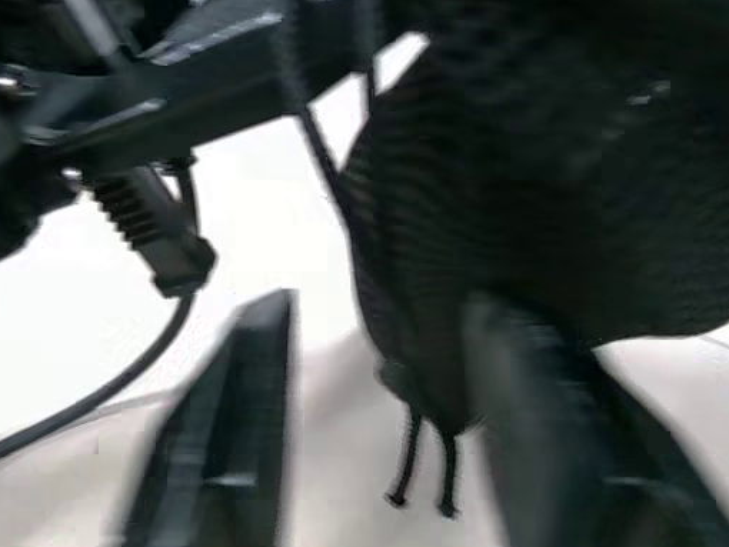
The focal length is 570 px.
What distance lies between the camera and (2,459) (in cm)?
18.3

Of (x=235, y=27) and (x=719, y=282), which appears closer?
(x=235, y=27)

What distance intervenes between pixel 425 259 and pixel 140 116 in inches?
1.88

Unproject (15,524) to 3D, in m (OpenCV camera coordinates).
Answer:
(-0.108, 0.078, 0.169)

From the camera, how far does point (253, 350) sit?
0.251ft

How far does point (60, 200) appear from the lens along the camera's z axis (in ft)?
0.260

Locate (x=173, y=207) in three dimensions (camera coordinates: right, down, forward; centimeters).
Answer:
(-3.3, -1.1, 9.5)

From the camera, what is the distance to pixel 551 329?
2.98 inches

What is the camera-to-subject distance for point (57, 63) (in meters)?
0.077

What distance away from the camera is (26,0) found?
2.77 inches

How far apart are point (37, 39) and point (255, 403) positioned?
5.9 centimetres

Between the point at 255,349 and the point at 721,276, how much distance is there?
2.90 inches

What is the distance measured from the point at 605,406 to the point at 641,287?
0.031m

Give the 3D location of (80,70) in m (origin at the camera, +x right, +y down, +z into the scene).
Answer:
(-0.041, -0.030, 0.078)

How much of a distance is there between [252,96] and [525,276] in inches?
1.95

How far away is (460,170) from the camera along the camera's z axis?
78 mm

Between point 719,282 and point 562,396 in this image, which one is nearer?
point 562,396

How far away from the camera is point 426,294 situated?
9.7 cm

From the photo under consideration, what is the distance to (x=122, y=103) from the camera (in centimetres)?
7.4

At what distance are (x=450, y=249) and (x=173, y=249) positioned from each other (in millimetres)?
47
